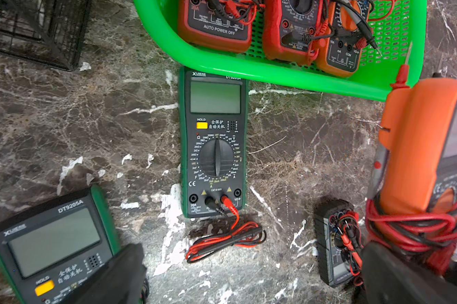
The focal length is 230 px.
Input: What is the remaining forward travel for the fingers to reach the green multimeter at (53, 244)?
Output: That'd be 8.3 cm.
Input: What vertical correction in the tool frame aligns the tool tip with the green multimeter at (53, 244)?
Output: The gripper should go 10.2 cm down.
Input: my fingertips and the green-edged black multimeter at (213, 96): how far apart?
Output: It's 21.0 cm.
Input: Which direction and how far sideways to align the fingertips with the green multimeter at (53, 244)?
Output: Best guess: 18.7 cm to the left.
